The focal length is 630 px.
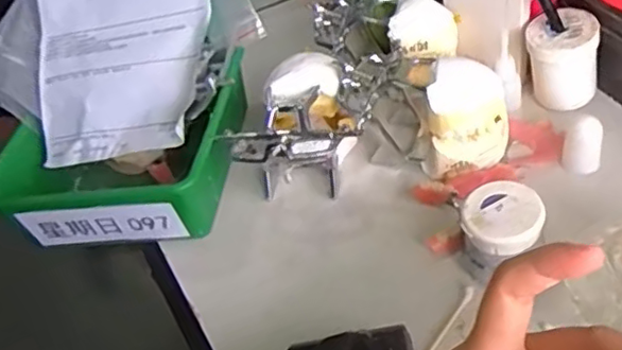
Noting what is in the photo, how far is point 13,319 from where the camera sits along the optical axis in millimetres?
1869

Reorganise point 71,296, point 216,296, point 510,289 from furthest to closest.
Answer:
point 71,296 → point 216,296 → point 510,289

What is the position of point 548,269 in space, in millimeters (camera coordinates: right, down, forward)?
(85, 34, 216)

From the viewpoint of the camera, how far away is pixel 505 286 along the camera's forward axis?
23.1cm

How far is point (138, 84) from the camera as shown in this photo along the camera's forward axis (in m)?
0.491

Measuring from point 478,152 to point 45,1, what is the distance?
1.148 ft

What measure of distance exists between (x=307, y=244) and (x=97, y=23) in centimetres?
23.0

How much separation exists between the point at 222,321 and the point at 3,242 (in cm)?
182.3

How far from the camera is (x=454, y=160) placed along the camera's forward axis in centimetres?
47.0

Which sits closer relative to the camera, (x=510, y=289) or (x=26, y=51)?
(x=510, y=289)

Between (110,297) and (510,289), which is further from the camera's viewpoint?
(110,297)

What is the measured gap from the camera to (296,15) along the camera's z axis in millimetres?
703

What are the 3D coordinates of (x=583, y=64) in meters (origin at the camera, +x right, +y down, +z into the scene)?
(0.215, -0.088, 0.479)

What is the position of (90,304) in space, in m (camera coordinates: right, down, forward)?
(-0.596, 0.361, 1.864)

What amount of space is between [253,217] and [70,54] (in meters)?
0.182

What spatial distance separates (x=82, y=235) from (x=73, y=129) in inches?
3.17

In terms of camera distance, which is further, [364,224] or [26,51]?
[26,51]

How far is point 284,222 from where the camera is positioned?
19.01 inches

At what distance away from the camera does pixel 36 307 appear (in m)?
1.885

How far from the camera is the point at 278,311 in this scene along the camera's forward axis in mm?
424

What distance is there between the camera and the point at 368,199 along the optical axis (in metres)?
0.482

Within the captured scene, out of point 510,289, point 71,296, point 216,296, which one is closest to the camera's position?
point 510,289

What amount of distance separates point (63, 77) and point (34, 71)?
0.128 feet
